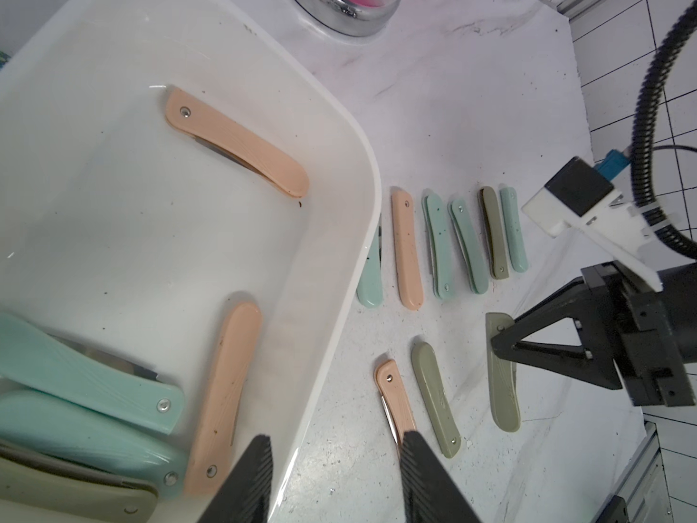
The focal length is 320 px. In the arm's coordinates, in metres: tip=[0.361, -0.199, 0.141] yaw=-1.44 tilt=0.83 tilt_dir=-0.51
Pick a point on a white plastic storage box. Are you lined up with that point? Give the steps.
White plastic storage box: pixel (346, 275)
Where the gripper would land if it went straight down: (223, 385)
Offset right in the image ~ 0.056 m
Offset up in the image ~ 0.058 m
Image right, in the arm's axes = (cos(yaw), sin(yaw)) = (cos(-1.44), sin(-1.44)) = (0.130, -0.991)
Image up, in the arm's axes = (-sin(yaw), cos(yaw)) = (0.991, 0.130)
Move = offset right * image right + offset up * image up = 0.056 * (0.130, -0.991) + 0.058 * (0.991, 0.130) = (0.065, -0.048) m
New position = tip + move = (0.361, -0.199) + (0.065, -0.048) = (0.426, -0.247) m
Distance to move = sqrt(0.065**2 + (-0.048)**2) = 0.081 m
Lined up (within 0.02 m)? 0.081 >= 0.02, so no
